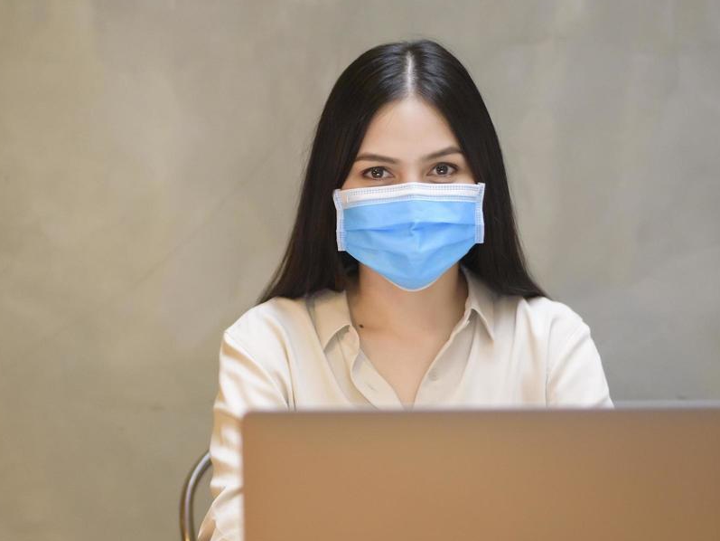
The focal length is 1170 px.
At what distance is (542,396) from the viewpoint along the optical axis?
193cm

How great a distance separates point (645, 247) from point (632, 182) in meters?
0.15

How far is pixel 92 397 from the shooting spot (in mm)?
2721

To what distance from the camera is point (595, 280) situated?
2.76 m

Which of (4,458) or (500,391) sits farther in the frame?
(4,458)

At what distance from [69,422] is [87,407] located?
0.06 metres

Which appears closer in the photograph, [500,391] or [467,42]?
[500,391]

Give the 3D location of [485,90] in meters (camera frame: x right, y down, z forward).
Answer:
(0.29, -0.42, 2.75)

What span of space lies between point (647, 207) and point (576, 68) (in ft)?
1.18

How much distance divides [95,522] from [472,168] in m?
1.39

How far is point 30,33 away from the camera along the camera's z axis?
2.71 metres

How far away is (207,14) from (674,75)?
108cm

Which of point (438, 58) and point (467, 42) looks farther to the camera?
point (467, 42)

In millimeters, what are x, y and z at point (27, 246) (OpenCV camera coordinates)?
(-783, -57, 2712)

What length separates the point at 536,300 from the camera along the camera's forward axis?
2032 millimetres

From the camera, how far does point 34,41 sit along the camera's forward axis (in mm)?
2710

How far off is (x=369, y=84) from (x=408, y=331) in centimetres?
42

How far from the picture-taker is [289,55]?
2.73 metres

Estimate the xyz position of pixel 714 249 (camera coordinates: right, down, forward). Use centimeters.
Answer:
(82, -5, 277)

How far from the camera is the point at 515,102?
2.75m

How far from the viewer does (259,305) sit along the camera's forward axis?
2.00 m
